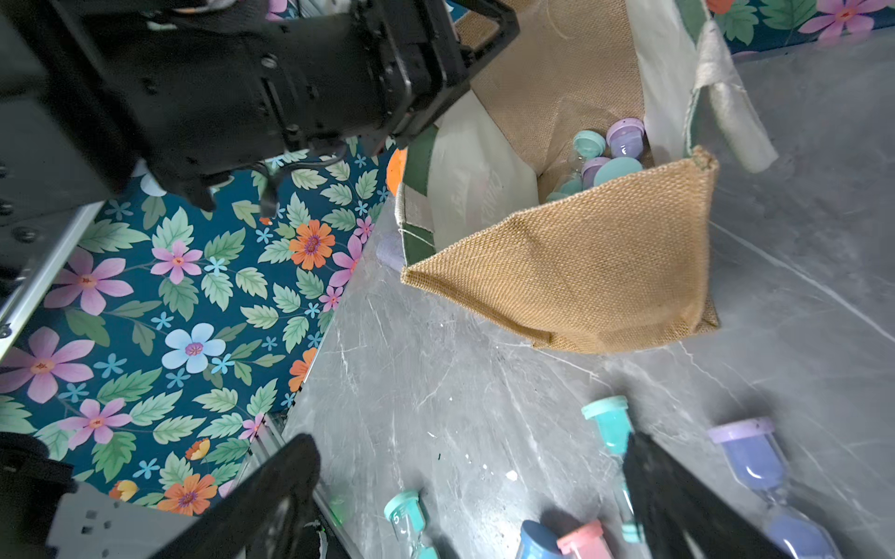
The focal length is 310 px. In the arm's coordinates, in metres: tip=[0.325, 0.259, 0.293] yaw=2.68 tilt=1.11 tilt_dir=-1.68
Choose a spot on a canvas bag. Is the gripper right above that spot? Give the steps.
Canvas bag: at (585, 272)
Going straight down, the gripper lands at: (634, 467)
Error right in the picture ≈ 0.025 m, after correcting for the viewing angle (in raw pixels, the point is left of the landing spot)
Error up in the picture ≈ 0.105 m
Picture right, in the arm's axes = (cos(yaw), sin(yaw)) = (cos(2.68), sin(2.68)) = (-0.895, 0.445)
Picture up, in the arm's axes = (-sin(yaw), cos(yaw)) = (-0.445, -0.895)
Move = error right * picture right + error up * picture up = 0.025 * (-0.895, 0.445) + 0.105 * (-0.445, -0.895) = (-0.069, -0.083) m
Target = tip + move = (0.325, 0.259) + (-0.069, -0.083) = (0.256, 0.176) m
Length of the move = sqrt((-0.069)^2 + (-0.083)^2) = 0.108 m
Lined up (within 0.02 m)? 0.108 >= 0.02, so no
